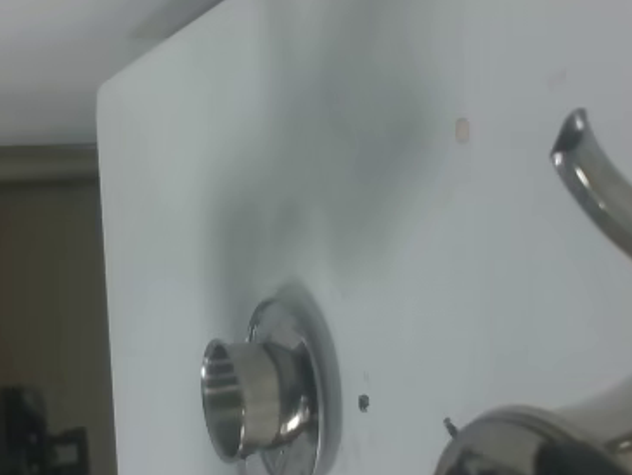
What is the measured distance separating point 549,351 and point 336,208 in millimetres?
155

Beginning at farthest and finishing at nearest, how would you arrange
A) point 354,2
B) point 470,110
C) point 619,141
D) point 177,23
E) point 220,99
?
1. point 177,23
2. point 220,99
3. point 354,2
4. point 470,110
5. point 619,141

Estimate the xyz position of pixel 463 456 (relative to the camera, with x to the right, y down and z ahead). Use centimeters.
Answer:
(2.7, 4.1, 20.1)

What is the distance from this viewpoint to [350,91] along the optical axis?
0.448m

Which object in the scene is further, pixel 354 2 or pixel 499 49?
pixel 354 2

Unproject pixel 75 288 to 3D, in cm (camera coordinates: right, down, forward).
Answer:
(-24.9, 5.3, 107.7)

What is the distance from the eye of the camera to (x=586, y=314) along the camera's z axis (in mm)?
316

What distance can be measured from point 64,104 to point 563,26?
0.697 m

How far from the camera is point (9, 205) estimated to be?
1.057 meters

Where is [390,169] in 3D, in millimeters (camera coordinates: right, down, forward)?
(29, -27, 420)

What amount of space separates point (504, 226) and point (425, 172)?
0.053m

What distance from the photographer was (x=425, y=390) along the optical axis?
1.328 feet

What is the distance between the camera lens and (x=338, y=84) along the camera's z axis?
18.04 inches

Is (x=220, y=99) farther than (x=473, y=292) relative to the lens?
Yes

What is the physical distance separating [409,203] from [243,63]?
19.0cm

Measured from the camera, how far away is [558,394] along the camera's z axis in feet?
1.082

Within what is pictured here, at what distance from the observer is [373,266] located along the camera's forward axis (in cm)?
43.8

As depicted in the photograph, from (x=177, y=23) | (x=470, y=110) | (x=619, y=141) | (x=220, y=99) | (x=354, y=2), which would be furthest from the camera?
(x=177, y=23)

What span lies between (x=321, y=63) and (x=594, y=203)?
289mm

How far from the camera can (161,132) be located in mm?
710

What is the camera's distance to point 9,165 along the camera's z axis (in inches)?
41.45

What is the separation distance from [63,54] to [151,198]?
0.134 metres

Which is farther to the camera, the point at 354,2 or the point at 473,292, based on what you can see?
the point at 354,2
